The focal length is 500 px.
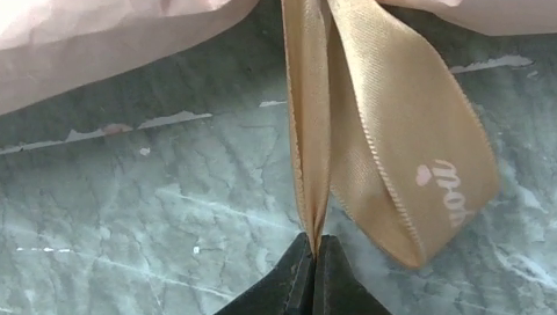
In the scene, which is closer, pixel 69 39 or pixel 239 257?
pixel 69 39

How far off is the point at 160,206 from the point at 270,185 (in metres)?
0.038

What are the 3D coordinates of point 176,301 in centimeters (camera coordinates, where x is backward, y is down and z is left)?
(-17.3, 4.9, 3.4)

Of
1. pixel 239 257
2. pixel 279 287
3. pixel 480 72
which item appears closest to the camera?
pixel 279 287

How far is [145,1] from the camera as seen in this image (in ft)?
0.318

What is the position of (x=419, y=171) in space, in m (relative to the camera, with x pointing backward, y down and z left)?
(-0.116, 0.003, -0.033)

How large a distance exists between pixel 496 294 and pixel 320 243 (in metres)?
0.062

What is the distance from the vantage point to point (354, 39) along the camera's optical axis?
0.361 ft

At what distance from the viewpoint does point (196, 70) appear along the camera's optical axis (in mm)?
166

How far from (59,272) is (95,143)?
4.8 cm

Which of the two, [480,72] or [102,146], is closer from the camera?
[480,72]

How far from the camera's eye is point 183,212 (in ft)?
0.558

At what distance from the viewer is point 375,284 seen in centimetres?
15.8

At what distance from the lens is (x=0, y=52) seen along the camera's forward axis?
10.2cm

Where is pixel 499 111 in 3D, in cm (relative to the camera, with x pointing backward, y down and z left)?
(-14.6, -1.4, -6.6)

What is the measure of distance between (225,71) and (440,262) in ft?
0.298

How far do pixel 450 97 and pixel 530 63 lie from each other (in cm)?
4.7

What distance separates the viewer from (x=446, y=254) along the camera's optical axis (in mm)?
152

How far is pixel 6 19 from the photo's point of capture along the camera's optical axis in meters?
0.100

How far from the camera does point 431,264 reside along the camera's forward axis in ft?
0.503

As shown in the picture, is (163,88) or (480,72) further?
(163,88)

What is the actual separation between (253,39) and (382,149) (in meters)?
0.065

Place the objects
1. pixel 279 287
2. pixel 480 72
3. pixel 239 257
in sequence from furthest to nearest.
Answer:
1. pixel 239 257
2. pixel 480 72
3. pixel 279 287
